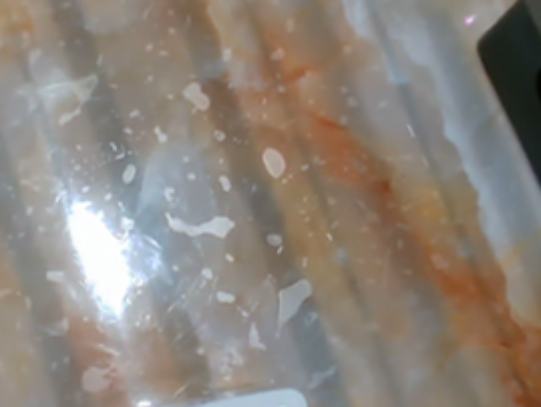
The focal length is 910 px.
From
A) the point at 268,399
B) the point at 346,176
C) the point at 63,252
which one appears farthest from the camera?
the point at 346,176

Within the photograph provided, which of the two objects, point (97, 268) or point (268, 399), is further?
point (97, 268)

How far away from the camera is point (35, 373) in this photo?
1.054 feet

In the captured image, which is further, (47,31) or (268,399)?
(47,31)

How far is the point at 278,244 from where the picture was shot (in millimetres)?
345

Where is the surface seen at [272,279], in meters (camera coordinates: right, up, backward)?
(0.001, -0.028, -0.343)

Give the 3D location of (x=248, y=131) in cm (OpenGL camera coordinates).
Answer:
(-0.9, 2.7, -35.2)

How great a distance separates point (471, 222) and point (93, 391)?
0.157 metres

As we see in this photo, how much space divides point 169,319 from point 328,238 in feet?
0.222

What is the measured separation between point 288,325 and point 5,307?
105 millimetres

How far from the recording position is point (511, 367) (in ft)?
1.153

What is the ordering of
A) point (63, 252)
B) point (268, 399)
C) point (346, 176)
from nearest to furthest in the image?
point (268, 399) < point (63, 252) < point (346, 176)

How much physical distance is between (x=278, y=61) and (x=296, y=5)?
0.080ft

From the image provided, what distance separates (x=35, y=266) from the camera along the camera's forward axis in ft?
1.077

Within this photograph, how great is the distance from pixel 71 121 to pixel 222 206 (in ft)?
0.216

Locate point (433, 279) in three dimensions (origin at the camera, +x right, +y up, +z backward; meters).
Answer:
(0.061, -0.029, -0.353)

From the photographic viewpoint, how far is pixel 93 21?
0.350m

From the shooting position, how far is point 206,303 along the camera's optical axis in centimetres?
33.7

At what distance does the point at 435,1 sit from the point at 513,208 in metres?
0.087

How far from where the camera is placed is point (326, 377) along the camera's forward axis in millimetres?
339

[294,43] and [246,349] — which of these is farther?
[294,43]

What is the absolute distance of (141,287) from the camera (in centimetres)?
33.4

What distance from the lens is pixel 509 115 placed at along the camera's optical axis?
0.369 m
